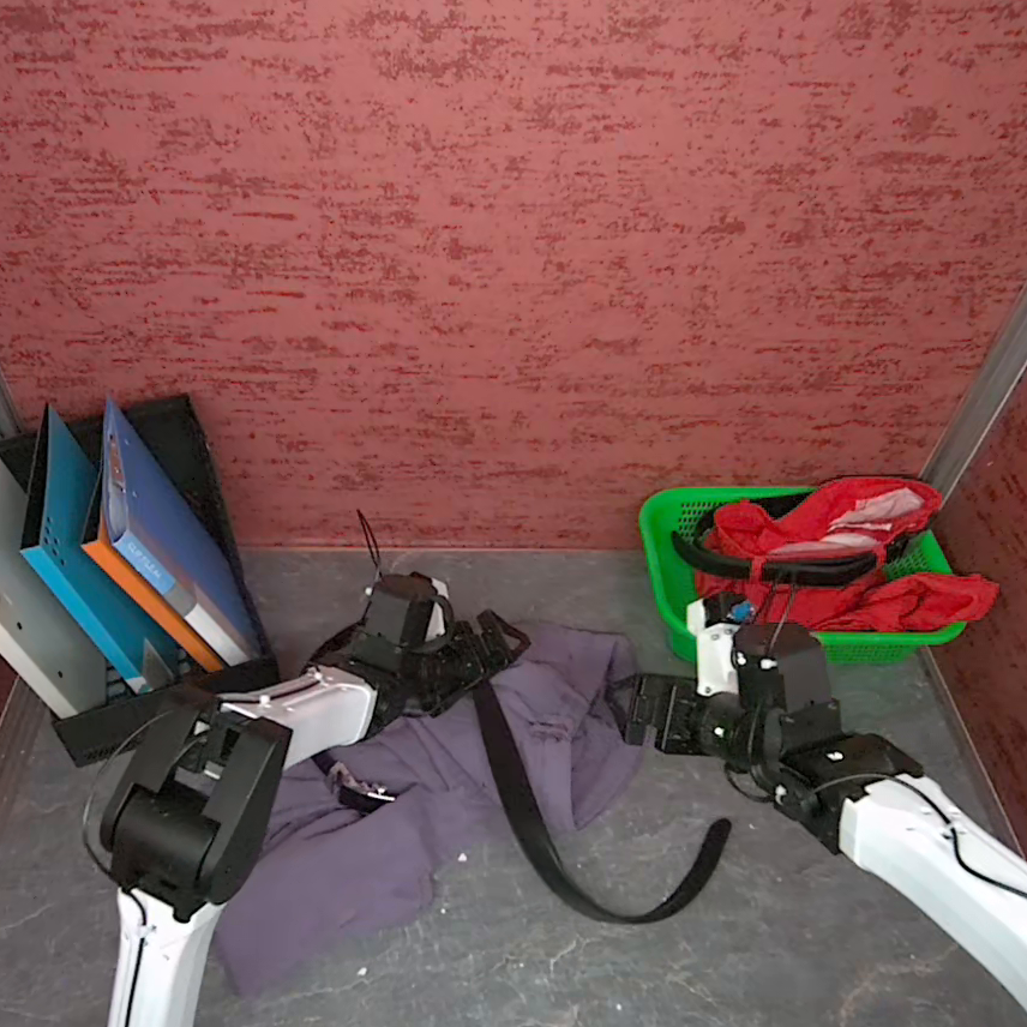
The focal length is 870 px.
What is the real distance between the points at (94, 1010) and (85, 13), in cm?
90.9
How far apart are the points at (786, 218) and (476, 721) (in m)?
0.616
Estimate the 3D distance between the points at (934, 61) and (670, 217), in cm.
25.3
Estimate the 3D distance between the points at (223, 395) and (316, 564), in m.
0.267
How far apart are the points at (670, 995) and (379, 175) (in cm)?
85.7
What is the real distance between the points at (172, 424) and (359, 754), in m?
0.451
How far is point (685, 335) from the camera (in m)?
1.003
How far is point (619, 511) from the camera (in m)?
1.208
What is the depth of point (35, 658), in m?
0.905
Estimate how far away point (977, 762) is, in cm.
107.8
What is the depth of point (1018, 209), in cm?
89.6
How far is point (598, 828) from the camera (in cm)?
96.3
